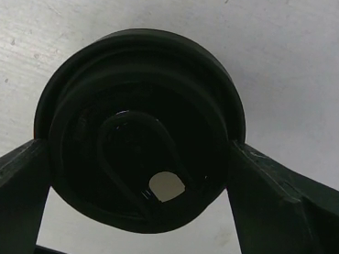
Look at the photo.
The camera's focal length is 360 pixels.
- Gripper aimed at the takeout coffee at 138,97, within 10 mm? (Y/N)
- N
